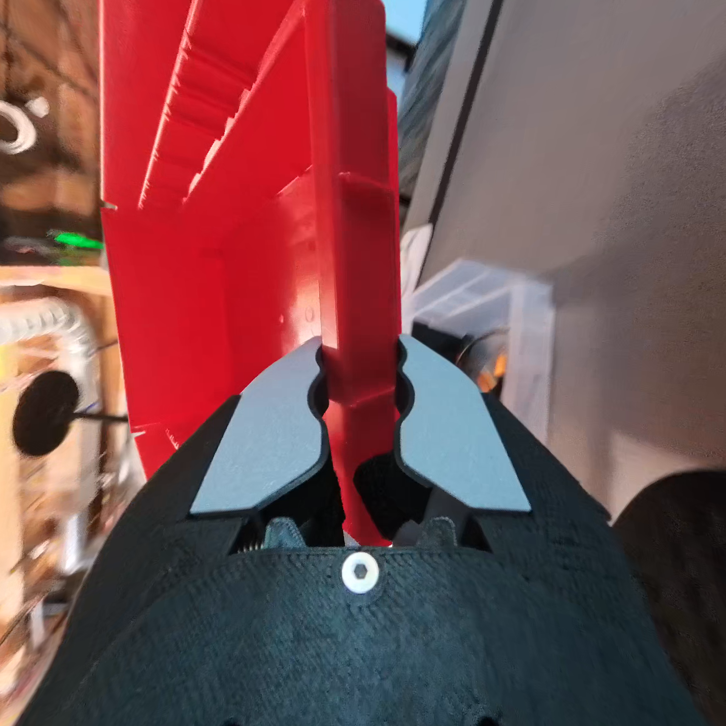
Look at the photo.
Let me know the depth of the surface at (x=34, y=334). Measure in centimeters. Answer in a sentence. The camera is separated from the surface at (x=34, y=334) by 222.7 centimeters.
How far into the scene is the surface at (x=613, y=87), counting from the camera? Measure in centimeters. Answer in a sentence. The surface at (x=613, y=87) appears at a camera distance of 25.6 centimeters.
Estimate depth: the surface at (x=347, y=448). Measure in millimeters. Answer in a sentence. Relative to the camera, the surface at (x=347, y=448) sits at a depth of 113 millimeters.
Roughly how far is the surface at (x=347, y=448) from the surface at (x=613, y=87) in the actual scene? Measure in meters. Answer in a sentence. Measured point to point, the surface at (x=347, y=448) and the surface at (x=613, y=87) are 0.369 meters apart.
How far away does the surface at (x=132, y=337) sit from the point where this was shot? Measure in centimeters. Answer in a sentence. The range from the camera to the surface at (x=132, y=337) is 28.7 centimeters.
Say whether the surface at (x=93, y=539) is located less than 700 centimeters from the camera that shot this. yep
